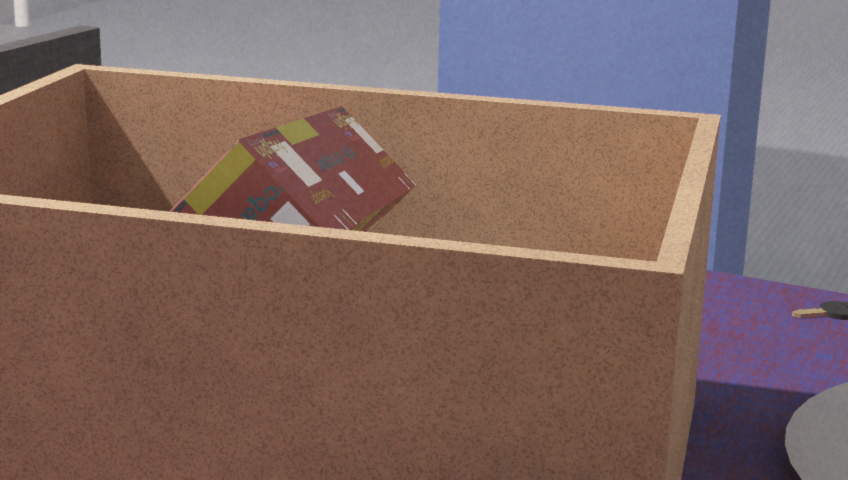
<question>Along the viewing direction, how far away is point <543, 279>?</question>
<answer>54.6 cm</answer>
<question>Give me the range from the camera to point <104, 389>.</question>
<answer>61.0 cm</answer>
<question>camera to point <77, 329> distance pls</question>
<answer>60.4 cm</answer>
<question>Farther one, point <817, 231> or point <123, 463>?</question>
<answer>Point <817, 231></answer>
